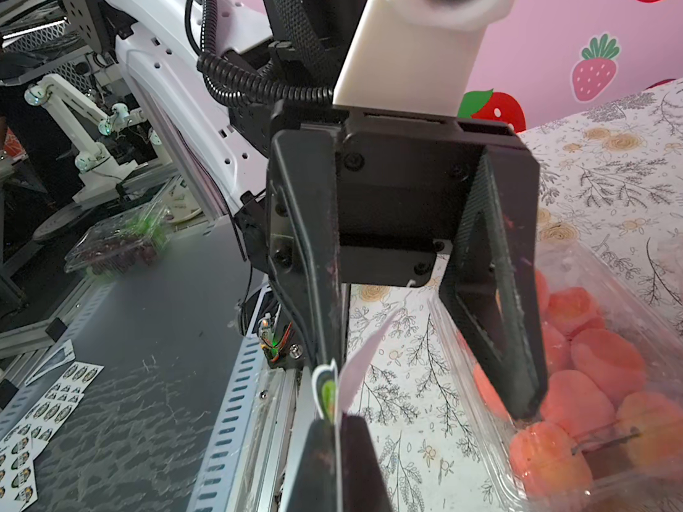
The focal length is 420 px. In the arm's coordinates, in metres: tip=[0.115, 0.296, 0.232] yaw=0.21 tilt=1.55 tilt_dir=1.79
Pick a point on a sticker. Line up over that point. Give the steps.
Sticker: at (325, 391)
Where the gripper would land: below the image
Error right in the image: about 0.006 m
Error up in the image: about -0.006 m (as if seen from straight overhead; perspective puts the point's pixel above the landing spot)
Image right, in the arm's axes = (cos(yaw), sin(yaw)) = (cos(0.21), sin(0.21)) = (0.978, 0.208)
Image up, in the arm's axes = (-sin(yaw), cos(yaw)) = (-0.208, 0.978)
Move = error right * image right + error up * image up = 0.006 * (0.978, 0.208) + (-0.006) * (-0.208, 0.978) = (0.007, -0.005) m
Target = tip + move = (0.115, 0.296) + (0.007, -0.005) = (0.122, 0.291) m
Distance to move = sqrt(0.007^2 + (-0.005)^2) = 0.009 m
Lined up to begin with (within 0.02 m)? 0.009 < 0.02, so yes
